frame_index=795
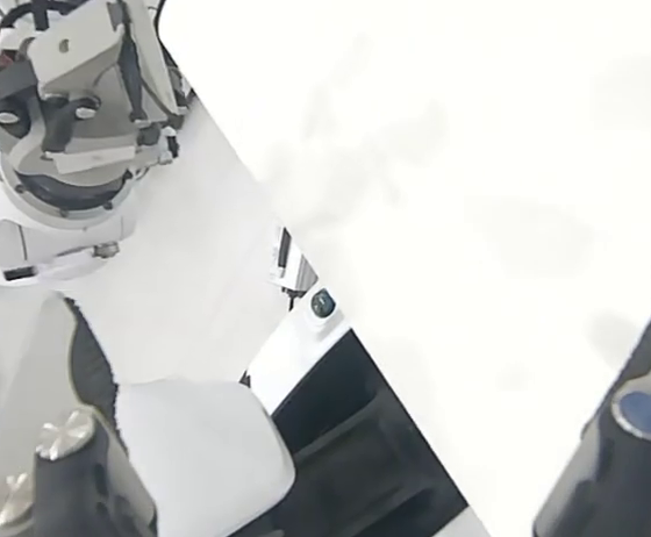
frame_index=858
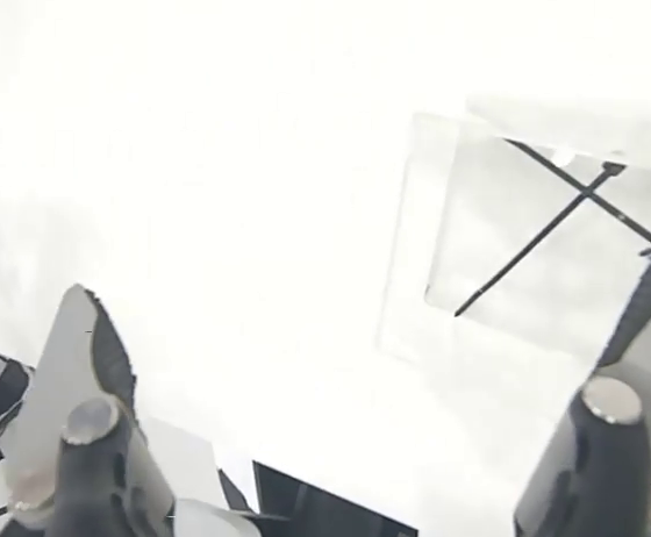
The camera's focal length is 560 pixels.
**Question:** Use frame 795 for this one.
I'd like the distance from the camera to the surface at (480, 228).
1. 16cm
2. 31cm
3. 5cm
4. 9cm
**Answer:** 2

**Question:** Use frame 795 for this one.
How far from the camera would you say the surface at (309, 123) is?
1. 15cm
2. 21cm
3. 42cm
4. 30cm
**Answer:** 3

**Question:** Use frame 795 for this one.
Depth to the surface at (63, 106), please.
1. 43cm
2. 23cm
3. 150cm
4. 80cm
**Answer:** 2

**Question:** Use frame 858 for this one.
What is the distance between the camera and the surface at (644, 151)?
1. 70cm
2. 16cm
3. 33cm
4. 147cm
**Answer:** 2

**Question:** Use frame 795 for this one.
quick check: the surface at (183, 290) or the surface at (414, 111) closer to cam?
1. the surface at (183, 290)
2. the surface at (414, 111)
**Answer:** 2

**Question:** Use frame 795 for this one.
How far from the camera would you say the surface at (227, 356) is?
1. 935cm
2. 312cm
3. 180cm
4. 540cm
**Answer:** 3

